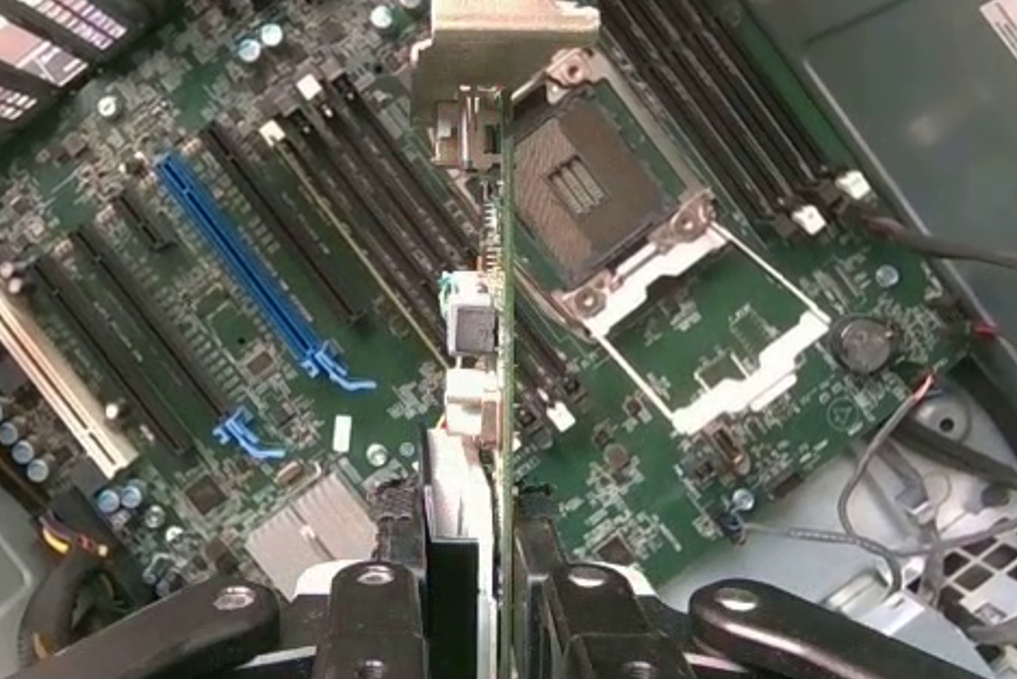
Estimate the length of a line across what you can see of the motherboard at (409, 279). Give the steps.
Real span ≈ 30.5 cm
Edge pixels: (112, 526), (738, 7)
Span in pixels = √((738 - 112)² + (526 - 7)²) = 813 px
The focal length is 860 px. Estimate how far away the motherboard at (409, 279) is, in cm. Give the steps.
Depth = focal length × real span / span in pixels = 860 × 30.5 / 813 = 32.3 cm
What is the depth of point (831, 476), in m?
0.332
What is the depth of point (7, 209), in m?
0.320
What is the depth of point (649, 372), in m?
0.324
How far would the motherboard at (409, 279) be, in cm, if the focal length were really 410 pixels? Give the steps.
Depth = focal length × real span / span in pixels = 410 × 30.5 / 813 = 15.4 cm
